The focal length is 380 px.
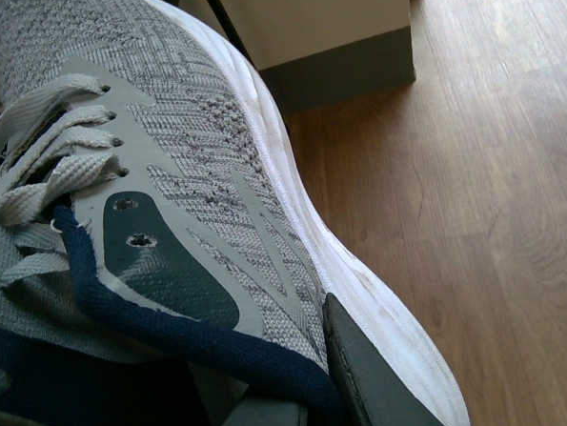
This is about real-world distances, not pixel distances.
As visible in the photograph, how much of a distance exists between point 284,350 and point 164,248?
0.095 ft

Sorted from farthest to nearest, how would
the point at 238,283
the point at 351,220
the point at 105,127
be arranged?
1. the point at 351,220
2. the point at 105,127
3. the point at 238,283

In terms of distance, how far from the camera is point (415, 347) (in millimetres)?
117

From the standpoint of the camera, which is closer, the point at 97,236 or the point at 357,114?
the point at 97,236

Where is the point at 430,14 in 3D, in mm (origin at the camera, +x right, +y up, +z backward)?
(308, 416, -797)

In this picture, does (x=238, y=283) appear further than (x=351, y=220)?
No

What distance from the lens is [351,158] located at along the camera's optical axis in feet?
2.29

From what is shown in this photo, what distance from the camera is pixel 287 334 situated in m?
0.07

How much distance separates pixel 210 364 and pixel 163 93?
8.7cm

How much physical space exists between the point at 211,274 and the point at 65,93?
3.35 inches

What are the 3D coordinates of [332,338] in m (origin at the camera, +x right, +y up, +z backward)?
(0.010, -0.026, -0.077)

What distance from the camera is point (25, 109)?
118 mm

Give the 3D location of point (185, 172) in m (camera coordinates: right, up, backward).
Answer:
(-0.024, 0.010, -0.092)

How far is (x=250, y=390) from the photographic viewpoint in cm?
6.4

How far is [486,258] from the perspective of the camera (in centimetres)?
54.6

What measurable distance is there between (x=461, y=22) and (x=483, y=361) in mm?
644

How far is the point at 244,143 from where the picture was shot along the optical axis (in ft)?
0.38

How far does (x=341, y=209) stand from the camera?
2.161 ft

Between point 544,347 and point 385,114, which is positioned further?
point 385,114

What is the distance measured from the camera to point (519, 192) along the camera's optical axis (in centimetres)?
57.1

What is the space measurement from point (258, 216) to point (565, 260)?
57.9cm

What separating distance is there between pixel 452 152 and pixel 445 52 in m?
0.23

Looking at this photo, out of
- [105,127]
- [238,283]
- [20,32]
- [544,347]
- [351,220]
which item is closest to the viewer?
[238,283]
